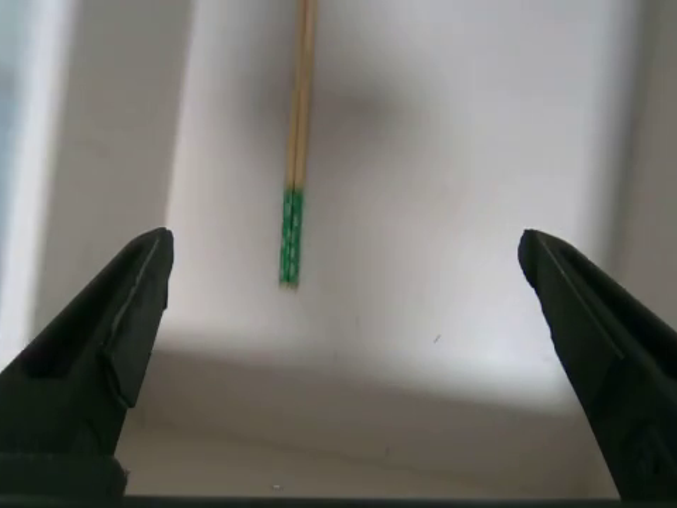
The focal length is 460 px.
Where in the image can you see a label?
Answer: Not in this picture.
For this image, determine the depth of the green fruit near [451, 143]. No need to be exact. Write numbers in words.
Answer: No green fruit in view.
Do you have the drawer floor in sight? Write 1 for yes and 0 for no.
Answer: 1
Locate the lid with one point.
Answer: Not in this picture.
